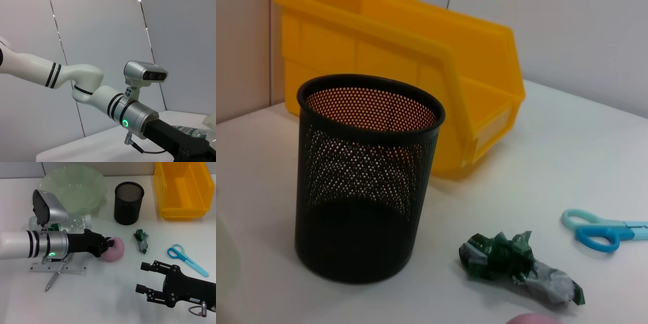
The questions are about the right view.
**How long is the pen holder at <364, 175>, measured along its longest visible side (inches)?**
5.1

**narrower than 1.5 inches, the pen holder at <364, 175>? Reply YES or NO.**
NO

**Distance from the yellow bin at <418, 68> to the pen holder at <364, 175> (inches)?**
5.4

